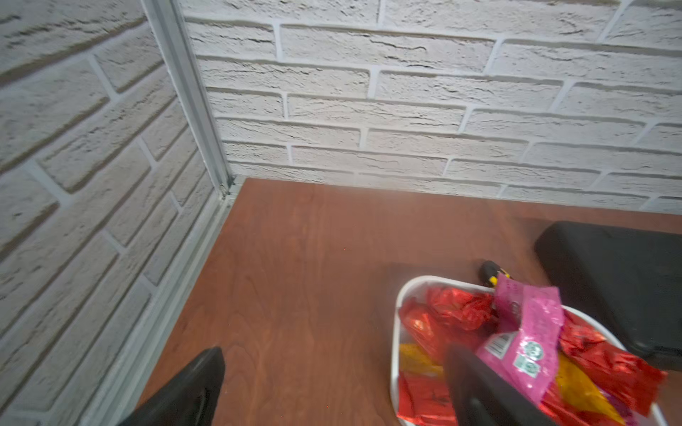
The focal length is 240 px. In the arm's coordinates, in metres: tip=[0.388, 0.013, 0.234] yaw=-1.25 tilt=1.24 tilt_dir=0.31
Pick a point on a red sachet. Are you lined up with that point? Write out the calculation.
Red sachet: at (616, 369)
Spot straight below the gripper: (329, 423)
Error right in the image ≈ 0.265 m
Error up in the image ≈ 0.029 m
Image right, in the arm's axes = (cos(yaw), sin(yaw)) = (cos(-1.25), sin(-1.25)) = (0.315, -0.949)
Image up, in the arm's axes = (-sin(yaw), cos(yaw)) = (0.949, 0.315)
Move = error right × image right + error up × image up = 0.265 × (0.315, -0.949) + 0.029 × (0.949, 0.315) = (0.111, -0.242) m
Target = tip + move = (0.388, 0.013) + (0.111, -0.242) = (0.499, -0.229) m
Length of the move = √(0.111² + (-0.242)²) = 0.266 m
Lined up (within 0.02 m)? 0.266 ≥ 0.02, so no
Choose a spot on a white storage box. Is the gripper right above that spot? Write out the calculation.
White storage box: at (415, 287)
Spot straight below the gripper: (329, 423)
Error right in the image ≈ 0.106 m
Error up in the image ≈ 0.122 m
Image right, in the arm's axes = (cos(yaw), sin(yaw)) = (cos(-1.25), sin(-1.25)) = (0.315, -0.949)
Image up, in the arm's axes = (-sin(yaw), cos(yaw)) = (0.949, 0.315)
Move = error right × image right + error up × image up = 0.106 × (0.315, -0.949) + 0.122 × (0.949, 0.315) = (0.149, -0.062) m
Target = tip + move = (0.388, 0.013) + (0.149, -0.062) = (0.537, -0.049) m
Length of the move = √(0.149² + (-0.062)²) = 0.161 m
Lined up (within 0.02 m)? 0.161 ≥ 0.02, so no
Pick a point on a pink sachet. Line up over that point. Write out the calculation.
Pink sachet: at (519, 352)
Spot straight below the gripper: (329, 423)
Error right in the image ≈ 0.171 m
Error up in the image ≈ 0.038 m
Image right, in the arm's axes = (cos(yaw), sin(yaw)) = (cos(-1.25), sin(-1.25)) = (0.315, -0.949)
Image up, in the arm's axes = (-sin(yaw), cos(yaw)) = (0.949, 0.315)
Move = error right × image right + error up × image up = 0.171 × (0.315, -0.949) + 0.038 × (0.949, 0.315) = (0.090, -0.150) m
Target = tip + move = (0.388, 0.013) + (0.090, -0.150) = (0.478, -0.137) m
Length of the move = √(0.090² + (-0.150)²) = 0.175 m
Lined up to begin with (within 0.02 m)? 0.175 ≥ 0.02, so no
